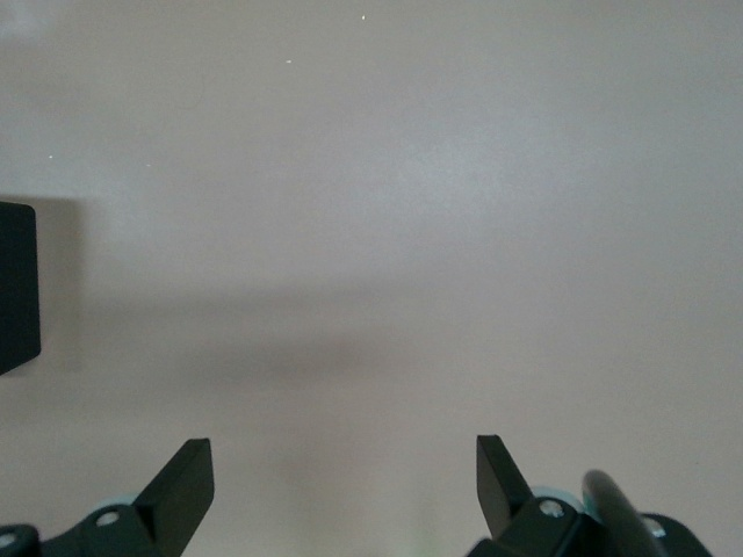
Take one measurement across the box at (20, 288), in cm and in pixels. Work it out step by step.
True size ≈ 22.3 cm
Edge pixels: (20, 204), (20, 364)
Size in the image = 364 - 204 = 160 px
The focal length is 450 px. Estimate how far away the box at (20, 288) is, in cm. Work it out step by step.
Distance from the camera = focal length × true size / size in the image = 450 × 22.3 / 160 = 62.7 cm
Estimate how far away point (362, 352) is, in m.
0.649
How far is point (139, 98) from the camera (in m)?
0.612
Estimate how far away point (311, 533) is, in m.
0.691
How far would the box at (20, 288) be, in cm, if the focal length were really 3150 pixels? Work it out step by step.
Distance from the camera = focal length × true size / size in the image = 3150 × 22.3 / 160 = 439.0 cm
